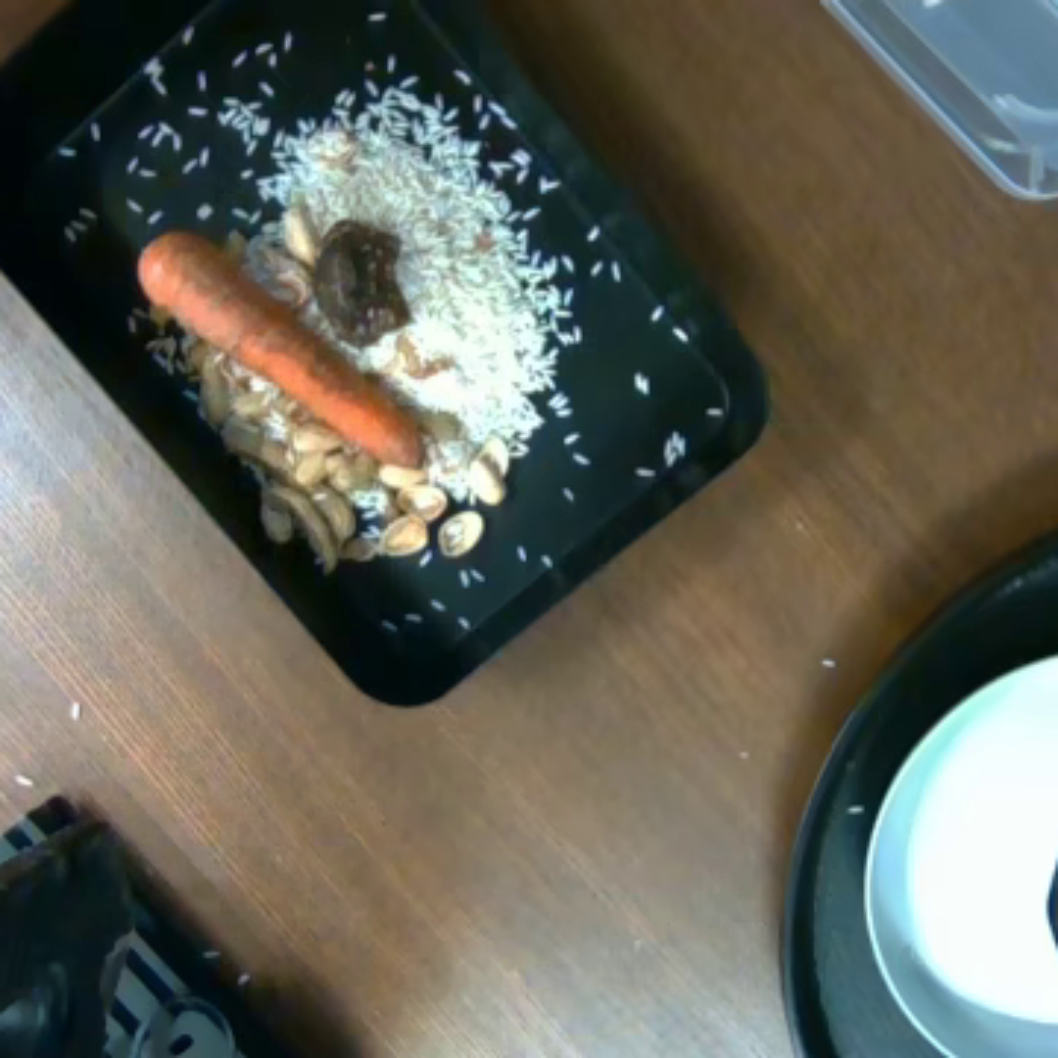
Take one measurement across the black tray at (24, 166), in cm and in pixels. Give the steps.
Actual span ~ 19.2 cm
Edges: (154, 444), (547, 108)
Apparent span = sqrt((547 - 154)**2 + (444 - 108)**2) = 517 px
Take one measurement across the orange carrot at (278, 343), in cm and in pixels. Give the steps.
Actual span ~ 11.9 cm
Edges: (147, 247), (422, 449)
Apparent span = sqrt((422 - 147)**2 + (449 - 247)**2) = 341 px
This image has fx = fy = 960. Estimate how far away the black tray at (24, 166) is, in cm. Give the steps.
Depth = focal length * actual span / apparent span = 960 * 19.2 / 517 = 35.7 cm
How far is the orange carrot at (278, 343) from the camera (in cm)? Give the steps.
Depth = focal length * actual span / apparent span = 960 * 11.9 / 341 = 33.5 cm
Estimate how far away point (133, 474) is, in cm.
38.3
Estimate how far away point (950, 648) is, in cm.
37.3
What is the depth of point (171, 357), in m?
0.373
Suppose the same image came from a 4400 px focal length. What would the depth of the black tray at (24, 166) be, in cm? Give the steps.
Depth = focal length * actual span / apparent span = 4400 * 19.2 / 517 = 163.4 cm
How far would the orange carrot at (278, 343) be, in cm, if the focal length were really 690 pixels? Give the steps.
Depth = focal length * actual span / apparent span = 690 * 11.9 / 341 = 24.1 cm
